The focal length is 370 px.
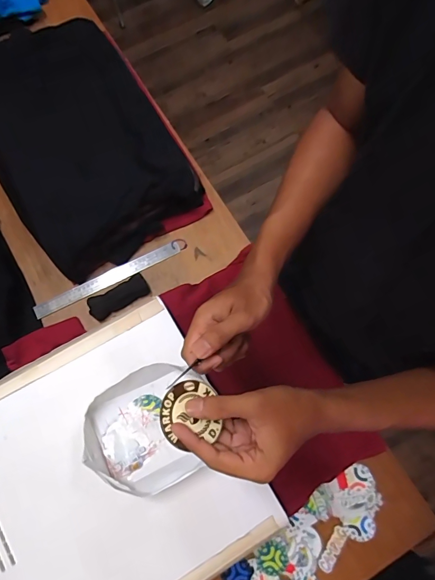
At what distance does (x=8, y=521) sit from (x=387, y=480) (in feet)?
2.103

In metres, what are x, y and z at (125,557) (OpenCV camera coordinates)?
(-0.132, 0.380, 0.509)

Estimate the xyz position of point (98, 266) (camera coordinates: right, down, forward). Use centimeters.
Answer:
(-25.4, -4.9, 78.4)

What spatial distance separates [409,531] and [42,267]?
2.883ft

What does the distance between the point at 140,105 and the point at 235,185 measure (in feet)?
3.045

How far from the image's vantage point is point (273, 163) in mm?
1801

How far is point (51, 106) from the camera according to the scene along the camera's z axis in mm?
807

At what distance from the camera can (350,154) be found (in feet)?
1.457

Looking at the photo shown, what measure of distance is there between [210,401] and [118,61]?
831 millimetres

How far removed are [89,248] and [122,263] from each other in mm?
82

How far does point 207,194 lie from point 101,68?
364mm

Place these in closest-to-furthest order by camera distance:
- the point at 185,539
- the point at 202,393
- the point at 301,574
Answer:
the point at 202,393 < the point at 185,539 < the point at 301,574

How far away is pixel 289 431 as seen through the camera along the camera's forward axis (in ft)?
1.092

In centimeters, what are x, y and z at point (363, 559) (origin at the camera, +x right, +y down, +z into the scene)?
(26.6, 49.2, 66.4)

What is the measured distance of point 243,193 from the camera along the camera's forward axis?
5.691 ft

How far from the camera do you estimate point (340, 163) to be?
442 mm

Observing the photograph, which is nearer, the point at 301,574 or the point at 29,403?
the point at 29,403

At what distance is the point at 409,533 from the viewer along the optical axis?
66.1 cm

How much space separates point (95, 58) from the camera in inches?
32.76

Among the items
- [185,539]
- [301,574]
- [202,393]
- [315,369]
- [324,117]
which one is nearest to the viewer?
[202,393]

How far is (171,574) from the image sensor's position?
50.3 centimetres

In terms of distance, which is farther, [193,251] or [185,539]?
[193,251]
